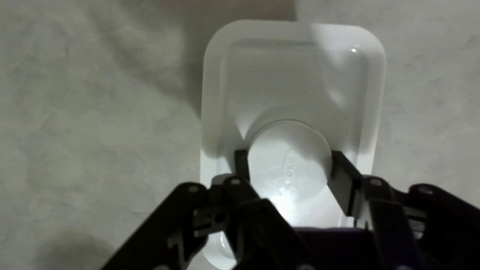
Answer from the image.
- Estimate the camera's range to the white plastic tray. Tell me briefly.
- The range from the camera to the white plastic tray is 158 millimeters.
